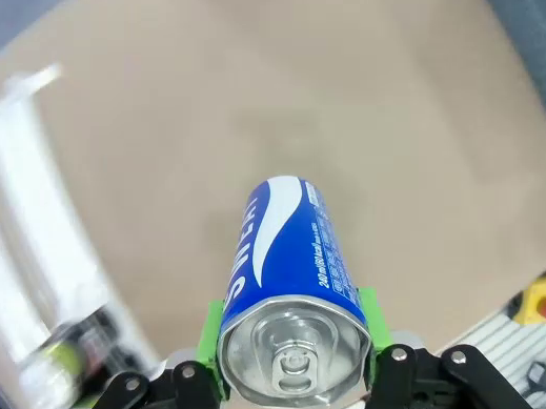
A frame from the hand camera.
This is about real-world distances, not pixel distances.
Measure how far the spot at (215,247) and the spot at (364,250) are from each other. A rough figure will do.
Answer:
0.16 m
In this picture, how far from the camera is the spot at (215,247)? A rough figure will do.
Answer:
0.39 m
please estimate depth for the spot at (105,318)
A rough figure will do.
Answer:
0.39 m
What depth would a depth sensor at the camera report for the spot at (427,43)? A rough figure will do.
Answer:
0.38 m
